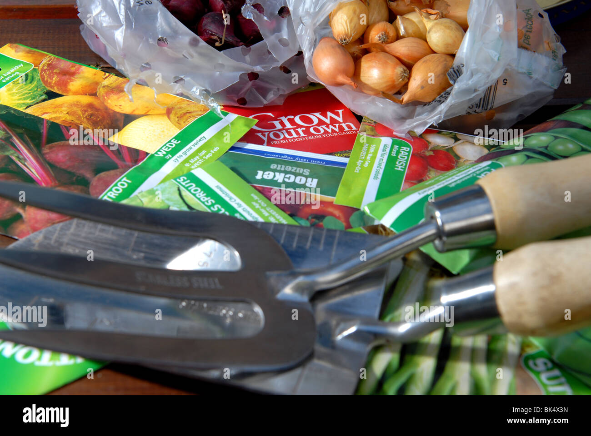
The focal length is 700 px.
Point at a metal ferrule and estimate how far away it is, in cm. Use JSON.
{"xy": [463, 219], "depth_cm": 31.0}
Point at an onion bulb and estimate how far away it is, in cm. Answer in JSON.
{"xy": [403, 50], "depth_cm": 42.2}
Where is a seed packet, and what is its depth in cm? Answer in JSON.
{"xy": [212, 196], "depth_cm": 38.8}
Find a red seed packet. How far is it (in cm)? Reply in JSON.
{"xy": [303, 123], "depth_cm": 44.5}
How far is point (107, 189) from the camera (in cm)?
39.8
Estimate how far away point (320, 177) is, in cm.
40.7
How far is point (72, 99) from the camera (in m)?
0.455
